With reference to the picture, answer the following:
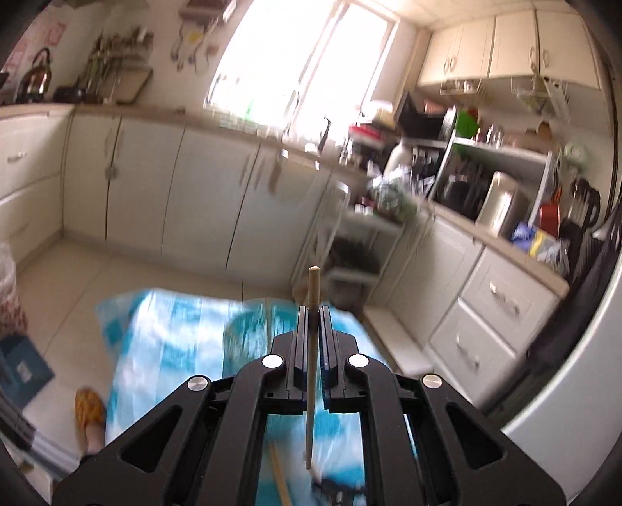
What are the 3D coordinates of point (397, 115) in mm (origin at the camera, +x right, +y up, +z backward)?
(532, 848, -1239)

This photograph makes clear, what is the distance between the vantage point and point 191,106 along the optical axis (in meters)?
1.223

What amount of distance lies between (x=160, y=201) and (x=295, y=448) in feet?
3.743

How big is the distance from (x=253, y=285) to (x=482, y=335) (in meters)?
1.143

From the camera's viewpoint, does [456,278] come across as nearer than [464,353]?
No

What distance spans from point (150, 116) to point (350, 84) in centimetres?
139.3

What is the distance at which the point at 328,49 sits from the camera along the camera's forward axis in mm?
1309

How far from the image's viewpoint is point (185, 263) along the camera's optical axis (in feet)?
3.815

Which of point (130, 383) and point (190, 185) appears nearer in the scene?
point (130, 383)

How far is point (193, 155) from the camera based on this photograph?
0.932m

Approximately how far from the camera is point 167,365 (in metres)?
0.279

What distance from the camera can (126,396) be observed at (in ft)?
0.651

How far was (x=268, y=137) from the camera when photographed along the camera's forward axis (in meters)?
0.988

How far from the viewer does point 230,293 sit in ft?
3.892

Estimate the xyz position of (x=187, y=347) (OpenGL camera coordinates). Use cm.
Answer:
(-19.9, -15.1, -32.9)

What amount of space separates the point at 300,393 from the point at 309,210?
1154 millimetres

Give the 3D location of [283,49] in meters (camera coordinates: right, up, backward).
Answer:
(-0.189, 1.446, -1.243)

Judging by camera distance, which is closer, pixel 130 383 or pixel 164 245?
pixel 130 383

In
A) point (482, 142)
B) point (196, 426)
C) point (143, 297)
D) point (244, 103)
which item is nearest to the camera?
point (196, 426)

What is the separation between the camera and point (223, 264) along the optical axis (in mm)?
1221

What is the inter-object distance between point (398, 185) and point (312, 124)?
2.987ft

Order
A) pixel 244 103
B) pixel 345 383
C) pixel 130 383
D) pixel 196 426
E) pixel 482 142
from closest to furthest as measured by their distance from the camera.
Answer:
1. pixel 196 426
2. pixel 345 383
3. pixel 130 383
4. pixel 482 142
5. pixel 244 103

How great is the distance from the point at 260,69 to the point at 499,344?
195.5 cm
